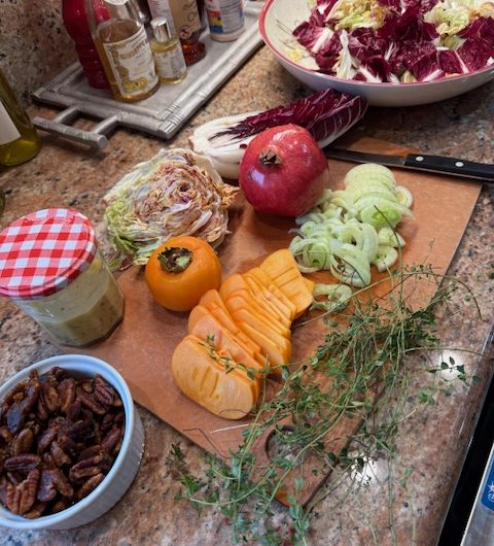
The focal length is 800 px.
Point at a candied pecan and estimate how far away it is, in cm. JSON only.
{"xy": [23, 493], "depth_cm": 59.7}
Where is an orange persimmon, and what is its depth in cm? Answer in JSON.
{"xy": [182, 272], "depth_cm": 71.3}
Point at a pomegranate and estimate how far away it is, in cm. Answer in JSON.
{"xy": [283, 171], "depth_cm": 75.7}
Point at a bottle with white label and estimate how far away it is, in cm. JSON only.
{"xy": [167, 53], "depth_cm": 95.4}
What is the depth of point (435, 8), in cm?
88.0
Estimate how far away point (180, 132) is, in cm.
94.5
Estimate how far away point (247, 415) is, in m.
0.66
